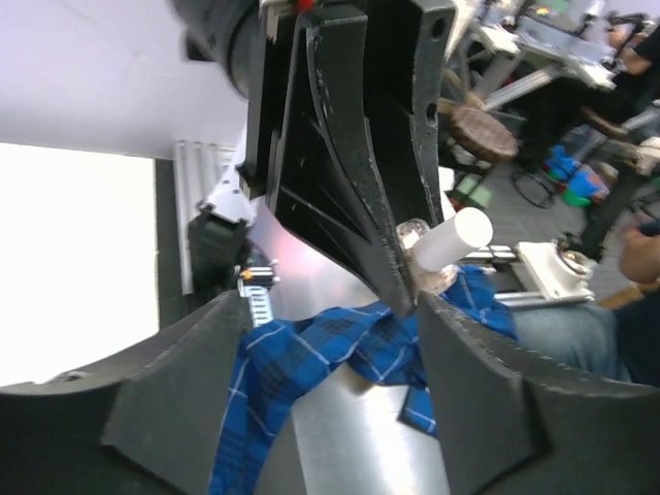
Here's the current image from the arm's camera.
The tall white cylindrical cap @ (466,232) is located 0.056 m from the end effector's fingertips.
